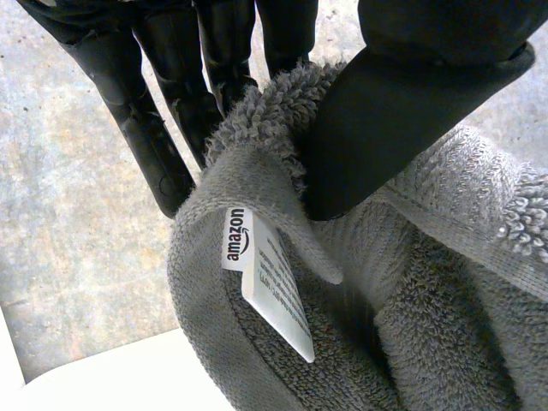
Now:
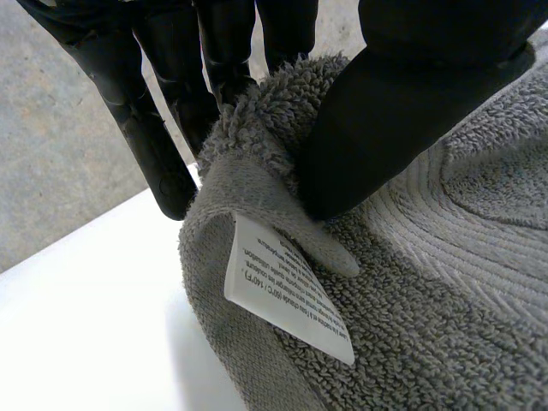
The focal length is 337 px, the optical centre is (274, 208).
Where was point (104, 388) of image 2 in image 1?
out of view
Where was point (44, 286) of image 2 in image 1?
[114, 390]
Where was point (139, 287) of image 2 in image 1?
out of view
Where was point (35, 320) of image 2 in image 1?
out of view
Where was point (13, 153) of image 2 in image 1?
[126, 276]
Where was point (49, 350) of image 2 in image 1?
out of view
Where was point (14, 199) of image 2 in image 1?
[114, 307]
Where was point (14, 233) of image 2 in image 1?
[104, 331]
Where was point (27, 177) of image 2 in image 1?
[128, 294]
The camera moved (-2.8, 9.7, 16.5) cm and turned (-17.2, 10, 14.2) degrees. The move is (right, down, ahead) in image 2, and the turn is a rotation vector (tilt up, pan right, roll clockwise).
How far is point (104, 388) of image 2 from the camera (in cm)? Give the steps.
Match in image 1: out of view, so can't triangulate
Depth by eye ~ 18.2 cm
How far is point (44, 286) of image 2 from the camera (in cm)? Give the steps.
Match in image 1: (114, 390)
Lens distortion: small
Without the rotation = (114, 390) rotated by (17.2, -10, -14.2) degrees = (99, 323)
Disparity in x = 99 - 44 = 55 px
Pixels from centre = 99 - 274 = -175 px
Depth = (focal length * move right - pixels from centre * move ahead) / disparity = (337 * (-2.8) - (-175) * 16.5) / 55 = (-943.6 - (-2887.5)) / 55 = 1943.9 / 55 = 35.3 cm
